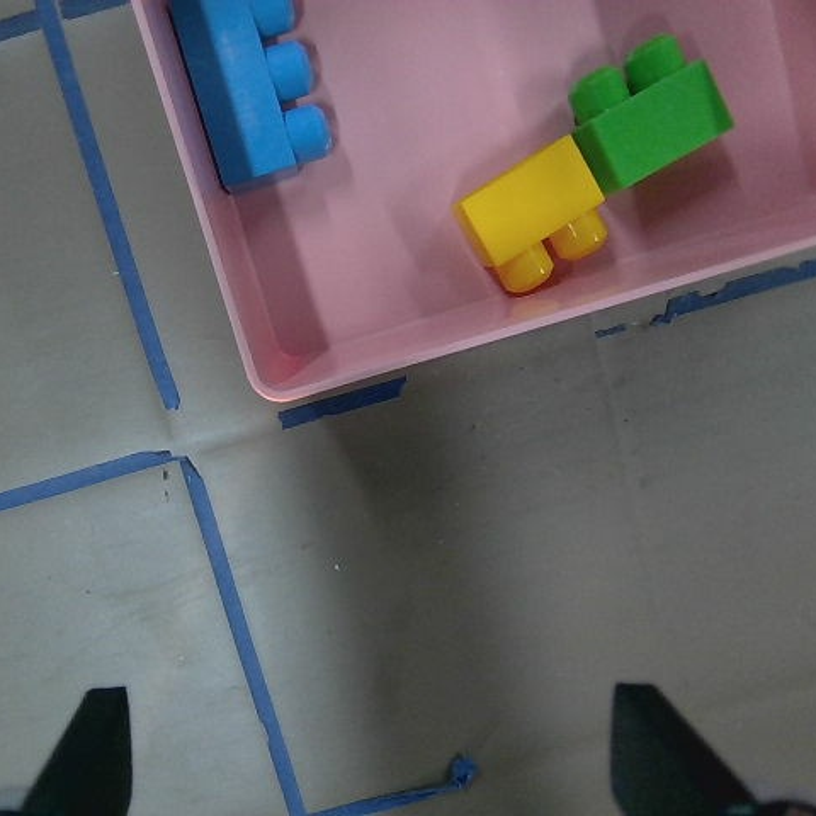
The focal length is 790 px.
I'm aiming for the green block located at x=643, y=119: left or right from here?
A. right
B. left
=> A
How far do the arm's fingertips sit from the yellow block located at x=544, y=191?
A. 12 inches
B. 26 inches
=> A
Given the gripper's current pointing direction, how far ahead of the fingertips is the green block located at x=643, y=119?
A. 10 inches
B. 16 inches
C. 6 inches
=> A
Hand frame: the green block located at x=643, y=119's up/down offset from the tool axis?
A. down by 7 inches
B. up by 7 inches
=> B
